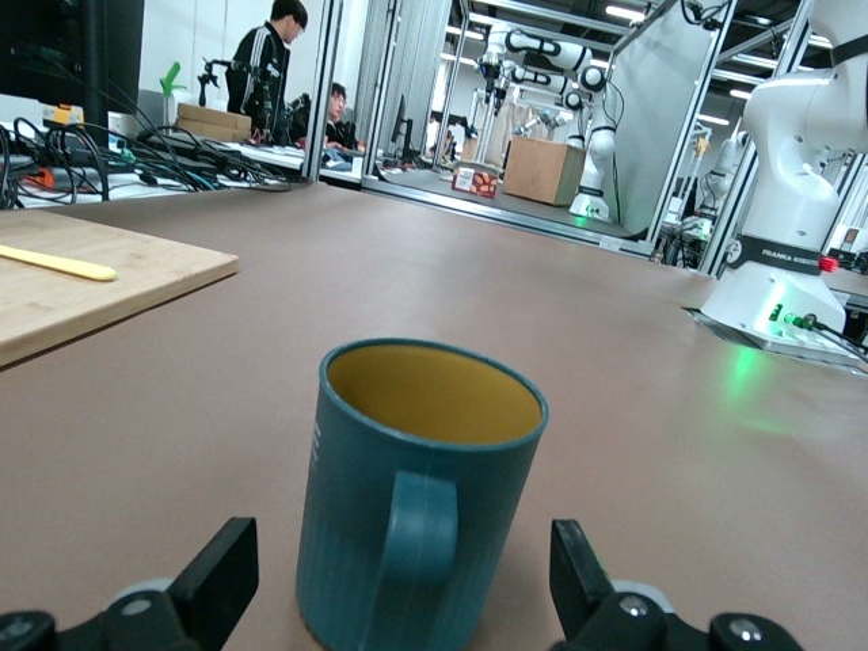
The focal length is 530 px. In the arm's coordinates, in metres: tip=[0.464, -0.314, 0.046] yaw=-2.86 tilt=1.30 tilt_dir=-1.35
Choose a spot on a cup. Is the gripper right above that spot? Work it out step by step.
Cup: pixel (418, 503)
Going straight down, the gripper lands at: (405, 530)
Gap right in the image ≈ 0.001 m
Gap up in the image ≈ -0.016 m (measured parallel to the ground, though from here the point appears above the landing spot)
Image right, in the arm's axes = (cos(yaw), sin(yaw)) = (cos(-2.86), sin(-2.86)) = (-0.961, -0.278)
Image up, in the arm's axes = (-sin(yaw), cos(yaw)) = (0.278, -0.961)
Move = gap right × image right + gap up × image up = 0.001 × (-0.961, -0.278) + (-0.016) × (0.278, -0.961) = (-0.005, 0.015) m
Target = tip + move = (0.464, -0.314) + (-0.005, 0.015) = (0.459, -0.299) m
Length of the move = √((-0.005)² + 0.015²) = 0.016 m
Lined up (within 0.02 m)? 0.016 < 0.02, so yes
